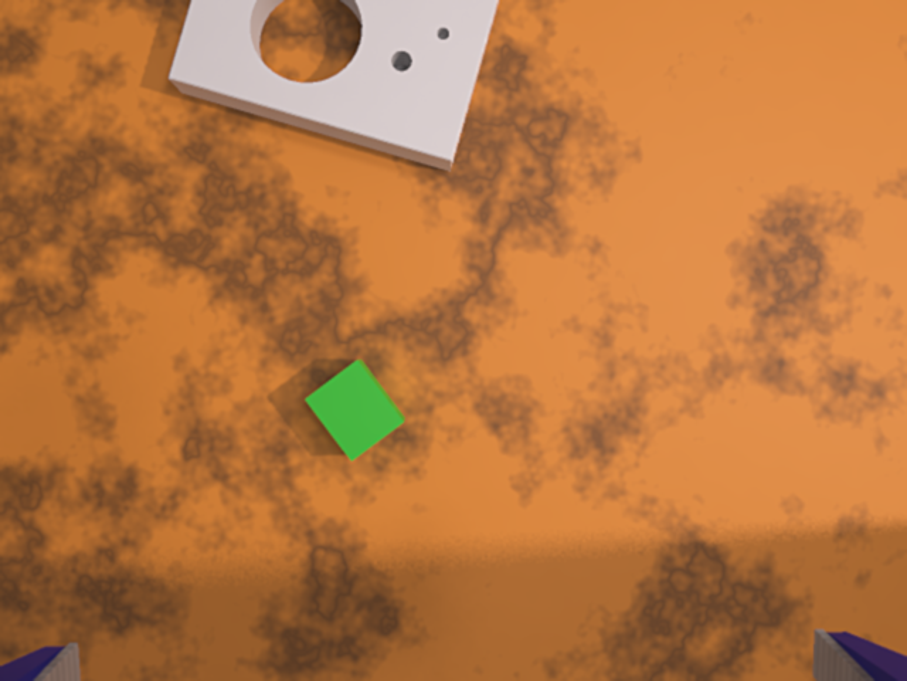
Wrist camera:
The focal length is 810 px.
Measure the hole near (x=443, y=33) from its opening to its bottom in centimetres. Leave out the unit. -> 0.7
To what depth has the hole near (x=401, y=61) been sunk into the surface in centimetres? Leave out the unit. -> 1.5
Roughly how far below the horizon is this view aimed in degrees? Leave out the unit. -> 88
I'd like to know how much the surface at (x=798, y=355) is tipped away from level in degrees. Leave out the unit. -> 0
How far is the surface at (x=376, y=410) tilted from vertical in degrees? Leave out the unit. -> 90
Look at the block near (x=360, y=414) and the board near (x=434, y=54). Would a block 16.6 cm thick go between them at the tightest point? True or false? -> false
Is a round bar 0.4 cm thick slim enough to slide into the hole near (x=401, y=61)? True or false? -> true
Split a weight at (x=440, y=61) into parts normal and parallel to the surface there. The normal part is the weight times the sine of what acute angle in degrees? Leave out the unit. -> 90
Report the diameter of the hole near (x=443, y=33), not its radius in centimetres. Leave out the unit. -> 0.5
